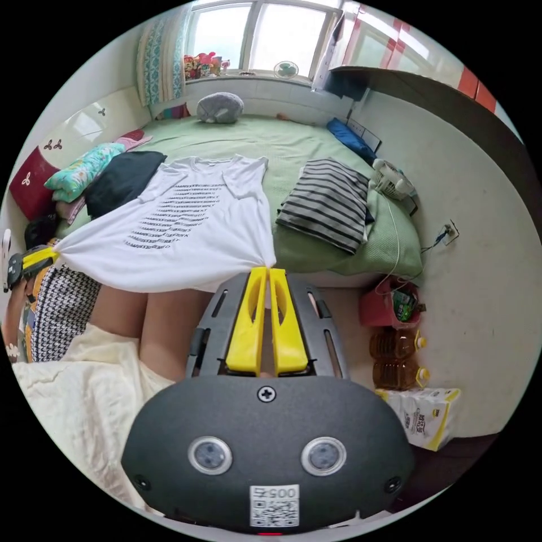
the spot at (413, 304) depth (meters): 0.66
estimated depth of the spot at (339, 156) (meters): 0.84
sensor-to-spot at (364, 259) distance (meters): 0.53
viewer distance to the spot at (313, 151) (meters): 0.80
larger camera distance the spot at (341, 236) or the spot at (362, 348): spot at (362, 348)
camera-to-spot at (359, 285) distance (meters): 0.96
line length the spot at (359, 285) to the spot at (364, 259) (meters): 0.51
